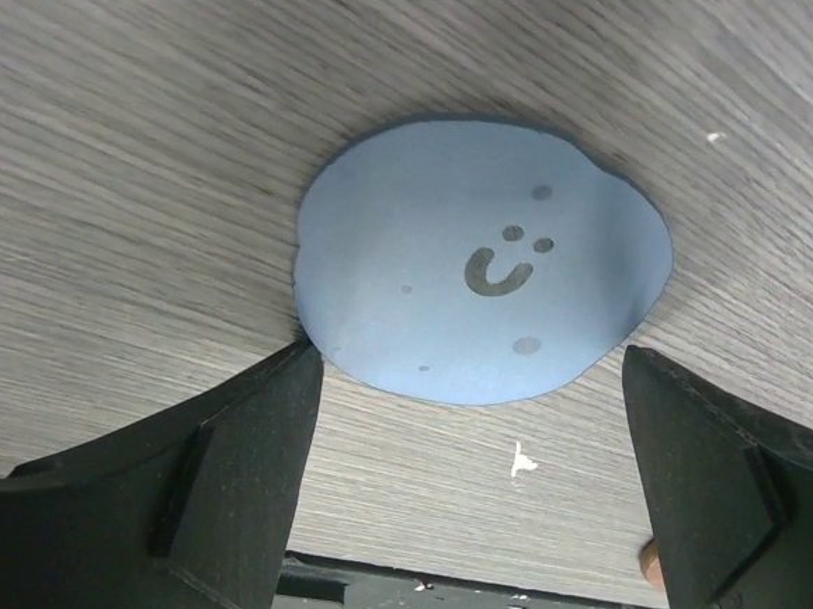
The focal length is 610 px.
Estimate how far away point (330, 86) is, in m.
0.100
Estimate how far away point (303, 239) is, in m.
0.122
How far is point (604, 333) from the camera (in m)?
0.142
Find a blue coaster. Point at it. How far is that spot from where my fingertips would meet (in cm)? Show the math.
Where the fingertips would meet: at (468, 354), depth ≈ 14.9 cm
Blue coaster: at (483, 263), depth ≈ 12.3 cm
Forward = object depth - fingertip depth = 12.3 - 14.9 = -2.6 cm
Right of the fingertips ≈ 0.4 cm
Down from the fingertips ≈ -2.2 cm
Straight-line distance = √(forward² + right² + down²) = √((-2.6)² + 0.4² + (-2.2)²) = 3.4 cm
